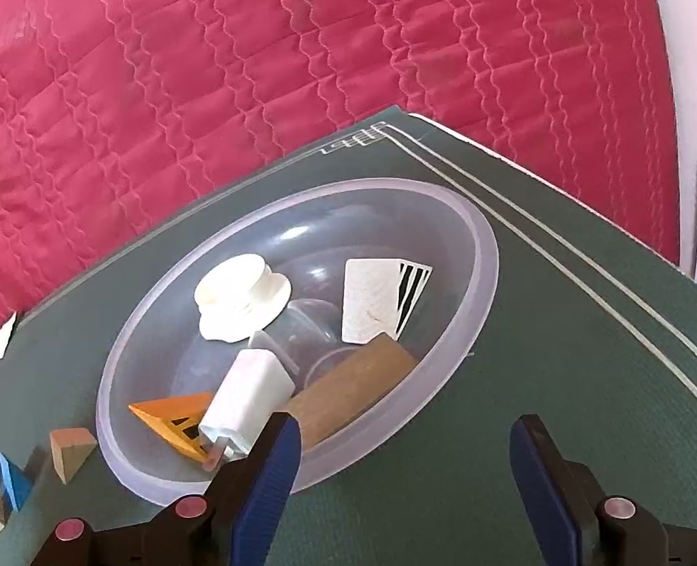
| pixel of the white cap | (242, 295) |
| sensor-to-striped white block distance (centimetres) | 21 |
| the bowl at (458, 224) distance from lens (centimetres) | 21 |
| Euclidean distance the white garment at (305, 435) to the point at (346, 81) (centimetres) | white garment not found |
